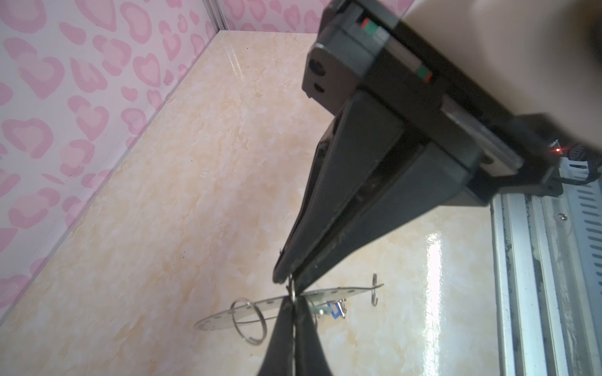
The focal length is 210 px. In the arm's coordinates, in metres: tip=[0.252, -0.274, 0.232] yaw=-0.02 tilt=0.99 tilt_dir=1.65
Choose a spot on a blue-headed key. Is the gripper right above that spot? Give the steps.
Blue-headed key: pixel (336, 309)
Going straight down, the gripper lands at: (319, 310)
Gap right in the picture ≈ 0.023 m
Gap up in the picture ≈ 0.001 m
Picture right, in the arm's axes = (cos(yaw), sin(yaw)) = (cos(-0.02), sin(-0.02)) = (1.000, -0.020)
Picture up, in the arm's axes = (-sin(yaw), cos(yaw)) = (0.020, 1.000)
Move = gap right × picture right + gap up × picture up = 0.023 × (1.000, -0.020) + 0.001 × (0.020, 1.000) = (0.023, 0.001) m
New position = tip + move = (0.252, -0.274) + (0.023, 0.001) = (0.275, -0.273) m
Length of the move = √(0.023² + 0.001²) = 0.023 m
Lined up (within 0.02 m)? 0.023 ≥ 0.02, so no
